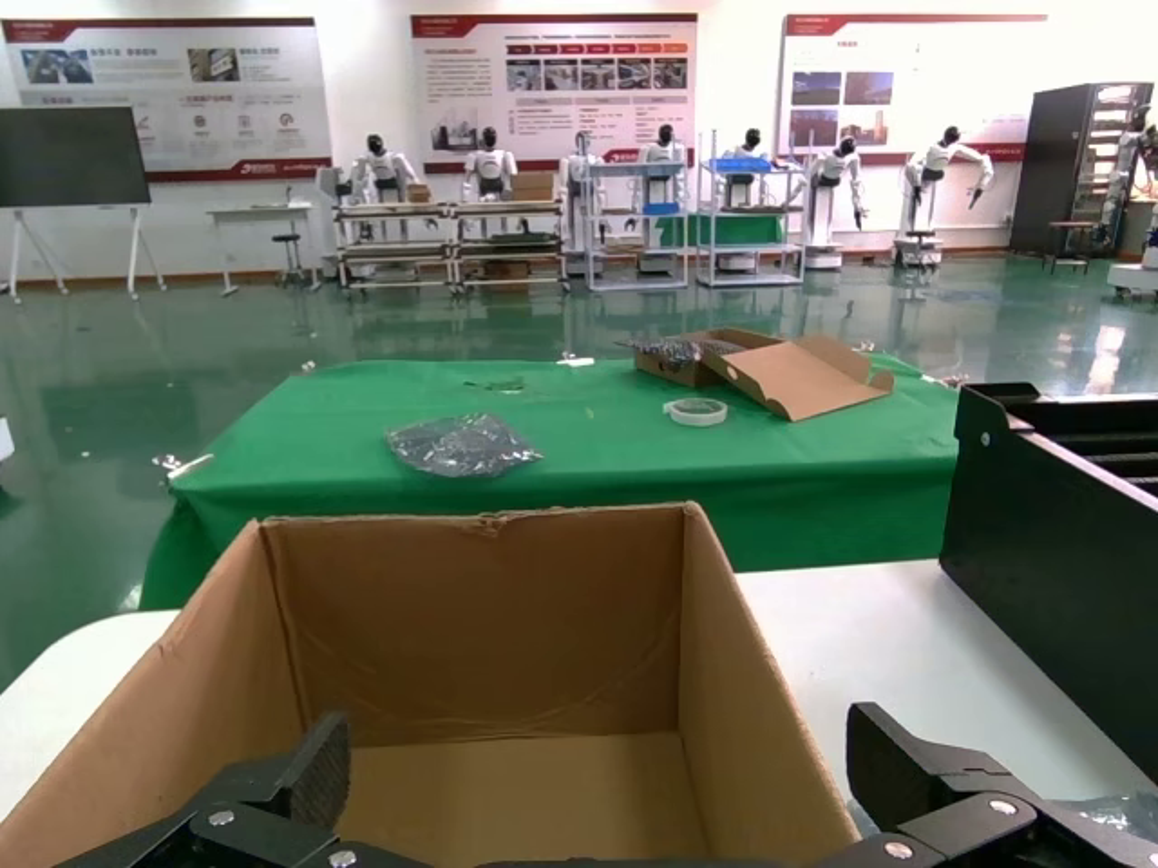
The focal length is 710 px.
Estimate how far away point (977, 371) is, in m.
3.854
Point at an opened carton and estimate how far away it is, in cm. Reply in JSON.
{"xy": [778, 371], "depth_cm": 115.7}
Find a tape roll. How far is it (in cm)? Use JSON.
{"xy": [695, 411], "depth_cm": 108.4}
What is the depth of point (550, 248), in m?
6.372
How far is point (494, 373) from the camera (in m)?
1.323
